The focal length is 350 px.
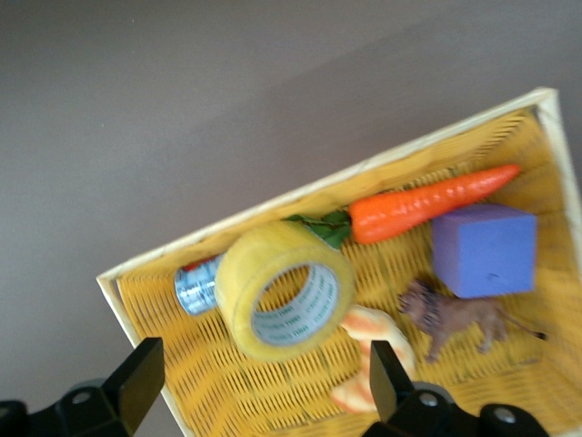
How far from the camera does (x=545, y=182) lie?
27.3cm

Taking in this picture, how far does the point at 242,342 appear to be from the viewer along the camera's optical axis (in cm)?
27.3

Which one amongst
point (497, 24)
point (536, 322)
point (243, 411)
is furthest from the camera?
point (243, 411)

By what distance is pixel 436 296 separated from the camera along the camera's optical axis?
0.324m

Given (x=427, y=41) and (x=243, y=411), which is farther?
(x=243, y=411)

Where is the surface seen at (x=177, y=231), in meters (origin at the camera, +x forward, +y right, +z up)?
(0.359, -0.118, -0.012)

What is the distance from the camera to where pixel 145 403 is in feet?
0.432

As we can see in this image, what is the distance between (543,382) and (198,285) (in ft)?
1.108

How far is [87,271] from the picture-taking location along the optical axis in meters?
0.377

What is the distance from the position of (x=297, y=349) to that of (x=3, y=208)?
1.116ft

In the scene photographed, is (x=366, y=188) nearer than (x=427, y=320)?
Yes

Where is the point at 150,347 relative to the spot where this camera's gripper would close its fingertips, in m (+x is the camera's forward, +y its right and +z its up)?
(-0.026, -0.045, 0.010)

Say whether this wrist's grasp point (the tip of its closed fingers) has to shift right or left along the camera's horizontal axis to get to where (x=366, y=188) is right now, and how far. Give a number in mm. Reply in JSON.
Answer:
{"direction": "right", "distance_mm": 73}

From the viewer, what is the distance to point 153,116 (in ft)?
1.099

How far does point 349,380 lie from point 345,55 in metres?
0.320

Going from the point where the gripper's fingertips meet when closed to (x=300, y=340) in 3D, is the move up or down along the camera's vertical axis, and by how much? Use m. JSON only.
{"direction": "down", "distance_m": 0.044}

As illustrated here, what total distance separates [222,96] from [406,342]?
0.959 feet

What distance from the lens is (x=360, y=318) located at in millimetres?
332

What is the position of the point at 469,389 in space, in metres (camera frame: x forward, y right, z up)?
(0.355, 0.180, -0.172)

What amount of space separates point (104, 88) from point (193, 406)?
0.324 metres

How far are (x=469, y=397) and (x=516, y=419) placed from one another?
0.309 metres

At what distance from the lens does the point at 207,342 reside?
1.245 feet

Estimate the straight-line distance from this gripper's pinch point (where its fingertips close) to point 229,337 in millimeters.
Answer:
229

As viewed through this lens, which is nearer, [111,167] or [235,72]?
[235,72]

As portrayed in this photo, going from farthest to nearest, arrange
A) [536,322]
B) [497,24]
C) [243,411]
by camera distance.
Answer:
[243,411], [536,322], [497,24]

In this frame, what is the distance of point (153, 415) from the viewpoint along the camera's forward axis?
16.24 inches

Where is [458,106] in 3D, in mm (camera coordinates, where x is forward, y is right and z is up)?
(312, 148, 101)
